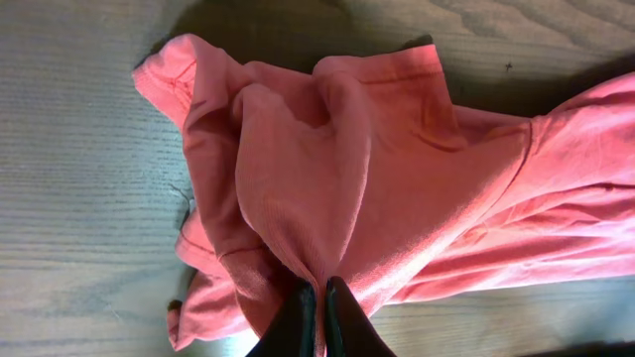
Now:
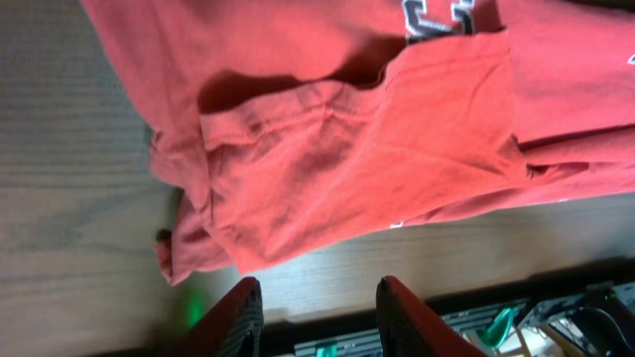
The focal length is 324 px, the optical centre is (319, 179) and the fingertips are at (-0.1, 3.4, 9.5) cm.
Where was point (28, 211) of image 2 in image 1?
[71, 282]
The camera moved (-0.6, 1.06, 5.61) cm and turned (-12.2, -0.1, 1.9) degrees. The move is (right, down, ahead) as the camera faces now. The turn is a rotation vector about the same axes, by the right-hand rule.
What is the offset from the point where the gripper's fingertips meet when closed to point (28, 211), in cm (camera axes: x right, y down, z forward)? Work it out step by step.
In image 1: (71, 282)
Lens distortion: small
Corrected for the turn = (71, 282) rotated by (12.2, 0.1, -1.9) degrees = (85, 217)
Parallax in x = 85 - 28 = 57 px
Pixels from centre = 85 - 319 = -234 px
Depth = (focal length × move right - pixels from centre × move ahead) / parallax = (324 × (-0.6) - (-234) × 5.61) / 57 = (-194.4 - (-1312.74)) / 57 = 1118.34 / 57 = 19.6 cm
Right of the camera ≈ -17.9 cm
Down from the camera ≈ 2.0 cm
Offset = (right, down, depth) - fingertips = (-17.9, 2.0, 19.6) - (-0.1, 3.4, 9.5) = (-17.8, -1.4, 10.1) cm
If I closed now, would that point be between the fingertips? no
